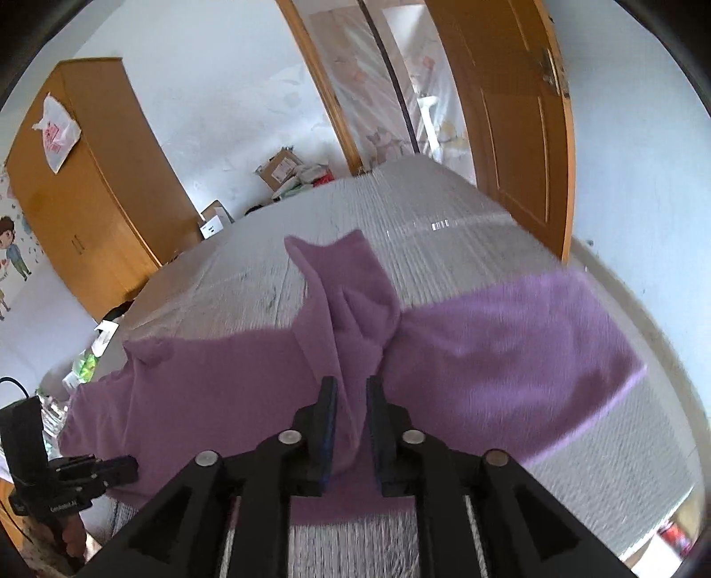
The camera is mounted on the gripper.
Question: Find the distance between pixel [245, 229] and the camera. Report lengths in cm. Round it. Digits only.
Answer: 56

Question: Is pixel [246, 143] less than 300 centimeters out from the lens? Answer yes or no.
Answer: yes

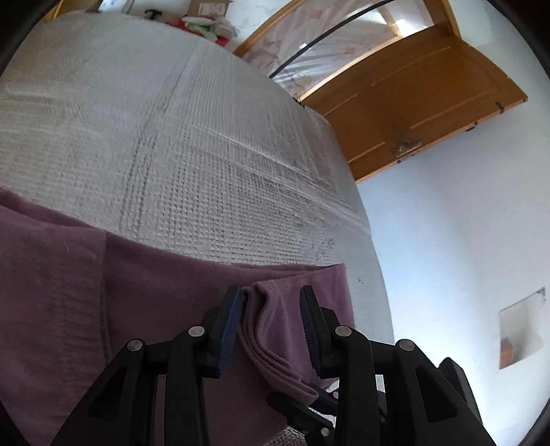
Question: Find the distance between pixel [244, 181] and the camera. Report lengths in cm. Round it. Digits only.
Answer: 23

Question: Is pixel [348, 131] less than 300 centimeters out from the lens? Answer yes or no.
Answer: yes

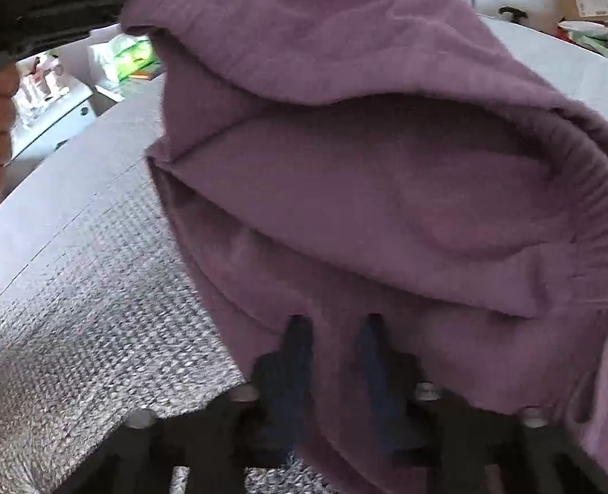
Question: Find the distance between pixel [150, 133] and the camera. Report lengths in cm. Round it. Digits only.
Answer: 25

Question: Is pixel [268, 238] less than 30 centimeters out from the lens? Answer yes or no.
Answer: yes

